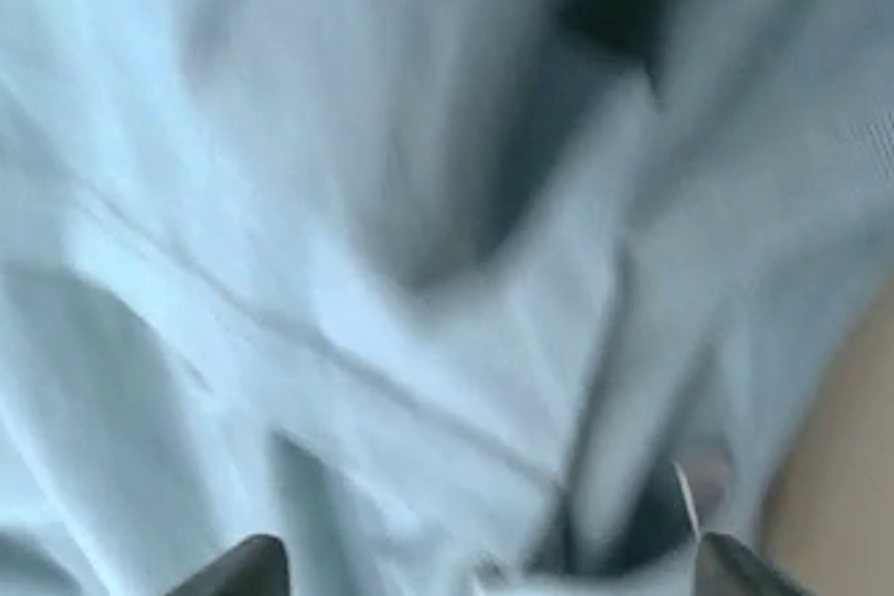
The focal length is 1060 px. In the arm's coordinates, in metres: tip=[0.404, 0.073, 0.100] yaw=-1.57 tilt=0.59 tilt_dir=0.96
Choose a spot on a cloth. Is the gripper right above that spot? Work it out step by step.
Cloth: pixel (154, 189)
Spot straight below the gripper: (687, 329)
Offset right in the picture ~ -0.130 m
Offset up in the picture ~ 0.009 m
Picture right, in the arm's axes = (cos(yaw), sin(yaw)) = (cos(-1.57), sin(-1.57)) = (0.001, -1.000)
Picture up, in the arm's axes = (-sin(yaw), cos(yaw)) = (1.000, 0.001)
Move = offset right * picture right + offset up * picture up = -0.130 * (0.001, -1.000) + 0.009 * (1.000, 0.001) = (0.009, 0.130) m
Target = tip + move = (0.404, 0.073) + (0.009, 0.130) = (0.413, 0.203) m
Distance to move = sqrt(0.009**2 + 0.130**2) = 0.130 m
Lined up (within 0.02 m)? 0.130 >= 0.02, so no
